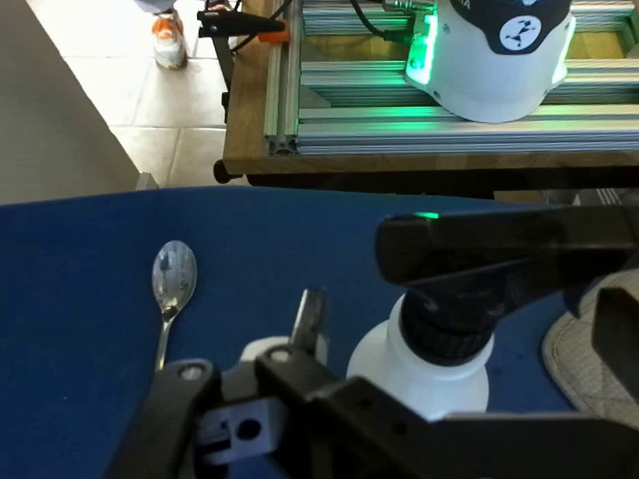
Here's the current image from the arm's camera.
- Is the point at 454,147 set back farther from the camera than the point at 204,94? Answer yes or no.
- no
- How far is the point at 1,142 from the point at 204,94?
- 85.3 cm
- Would you say the point at 37,337 or the point at 1,142 is farther from the camera?
- the point at 1,142
- Does the point at 637,283 sit beyond the 50 cm mark from the camera? Answer yes or no.
- no
